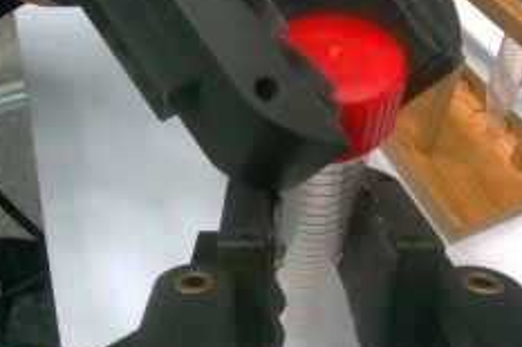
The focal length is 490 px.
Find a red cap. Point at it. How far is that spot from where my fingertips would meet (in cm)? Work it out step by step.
Where the fingertips would meet: pixel (299, 209), depth ≈ 11.2 cm
Red cap: pixel (355, 52), depth ≈ 5.7 cm
Ahead = object depth - fingertip depth = 5.7 - 11.2 = -5.5 cm
Right of the fingertips ≈ 0.2 cm
Down from the fingertips ≈ -2.1 cm
Total distance = sqrt(ahead^2 + right^2 + down^2) = sqrt((-5.5)^2 + 0.2^2 + (-2.1)^2) = 5.9 cm
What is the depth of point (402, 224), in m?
0.078
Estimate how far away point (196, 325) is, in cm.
6.1
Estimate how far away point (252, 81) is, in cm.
5.7
